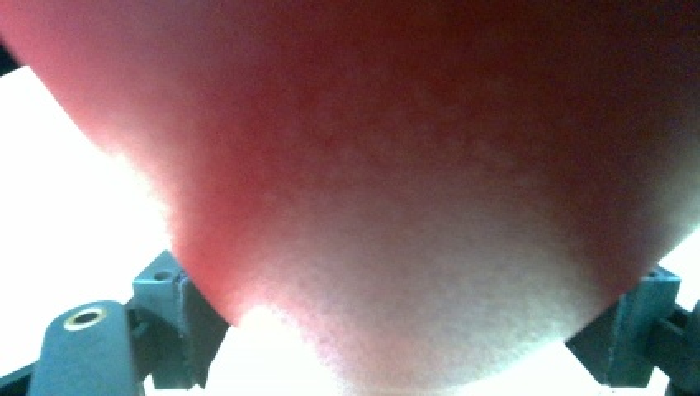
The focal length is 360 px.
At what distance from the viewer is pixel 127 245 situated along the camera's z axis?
23.3cm

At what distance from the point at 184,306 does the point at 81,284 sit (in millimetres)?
201

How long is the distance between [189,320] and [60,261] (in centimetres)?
22.2

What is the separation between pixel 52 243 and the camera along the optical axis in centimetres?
23.9

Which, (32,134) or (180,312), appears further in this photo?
(32,134)

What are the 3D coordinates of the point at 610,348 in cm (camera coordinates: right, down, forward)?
(5.0, 2.9, 6.9)

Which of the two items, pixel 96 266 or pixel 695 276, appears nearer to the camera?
pixel 695 276

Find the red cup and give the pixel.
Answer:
[388, 180]

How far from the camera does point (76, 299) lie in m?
0.211

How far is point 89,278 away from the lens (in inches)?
8.66

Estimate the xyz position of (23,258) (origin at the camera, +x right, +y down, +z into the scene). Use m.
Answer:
(-0.213, 0.040, 0.233)

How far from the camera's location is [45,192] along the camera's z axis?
0.271 m

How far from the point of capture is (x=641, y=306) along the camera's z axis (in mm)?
64

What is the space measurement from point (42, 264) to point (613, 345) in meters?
0.295

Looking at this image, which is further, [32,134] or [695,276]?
[32,134]

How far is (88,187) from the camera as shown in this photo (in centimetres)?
27.2

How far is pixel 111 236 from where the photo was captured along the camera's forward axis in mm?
239

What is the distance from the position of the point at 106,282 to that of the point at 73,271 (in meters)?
0.027
